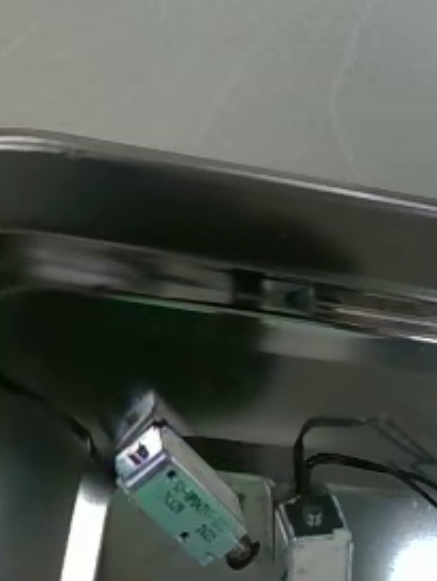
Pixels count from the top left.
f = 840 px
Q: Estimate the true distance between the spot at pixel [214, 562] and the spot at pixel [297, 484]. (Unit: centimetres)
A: Approx. 2.1 centimetres.
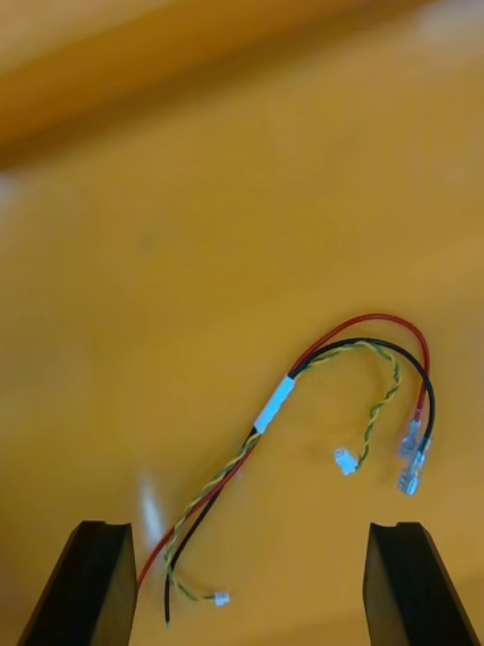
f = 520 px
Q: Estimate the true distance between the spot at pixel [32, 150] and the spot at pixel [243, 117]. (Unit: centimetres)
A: Approx. 6.7 centimetres.
